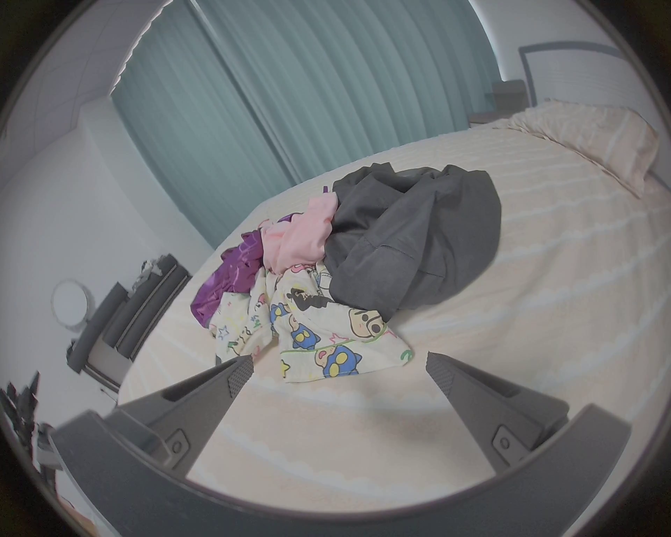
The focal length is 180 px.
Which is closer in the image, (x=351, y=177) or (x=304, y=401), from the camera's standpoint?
(x=304, y=401)

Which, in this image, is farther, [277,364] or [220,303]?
[220,303]

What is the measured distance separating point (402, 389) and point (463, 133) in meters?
1.087

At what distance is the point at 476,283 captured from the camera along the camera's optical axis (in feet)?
0.561

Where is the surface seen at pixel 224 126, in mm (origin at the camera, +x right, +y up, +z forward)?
(-916, 1169, 1102)

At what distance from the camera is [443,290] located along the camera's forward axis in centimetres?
14.7

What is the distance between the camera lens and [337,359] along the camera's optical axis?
18.1cm

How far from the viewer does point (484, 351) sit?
0.123 metres

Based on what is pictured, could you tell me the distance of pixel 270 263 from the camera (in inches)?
11.12

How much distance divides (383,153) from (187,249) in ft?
7.579

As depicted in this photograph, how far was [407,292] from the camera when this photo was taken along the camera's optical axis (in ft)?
0.470

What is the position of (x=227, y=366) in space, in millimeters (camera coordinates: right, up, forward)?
(-51, -46, 71)

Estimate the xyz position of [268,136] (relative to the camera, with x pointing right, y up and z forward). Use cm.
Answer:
(-49.9, 99.6, 112.8)

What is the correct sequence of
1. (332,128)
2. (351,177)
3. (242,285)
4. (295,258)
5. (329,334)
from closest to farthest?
(329,334) < (295,258) < (242,285) < (351,177) < (332,128)

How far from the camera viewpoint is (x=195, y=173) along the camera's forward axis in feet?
4.662

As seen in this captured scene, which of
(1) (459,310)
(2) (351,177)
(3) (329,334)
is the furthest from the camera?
(2) (351,177)

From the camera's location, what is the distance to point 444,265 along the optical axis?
0.131 m

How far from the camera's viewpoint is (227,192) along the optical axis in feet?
5.094

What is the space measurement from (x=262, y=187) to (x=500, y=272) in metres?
1.723

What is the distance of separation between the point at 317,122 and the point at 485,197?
4.417ft

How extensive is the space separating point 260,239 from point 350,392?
289 millimetres

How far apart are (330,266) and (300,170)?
136.8cm

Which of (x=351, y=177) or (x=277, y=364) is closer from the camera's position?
(x=277, y=364)
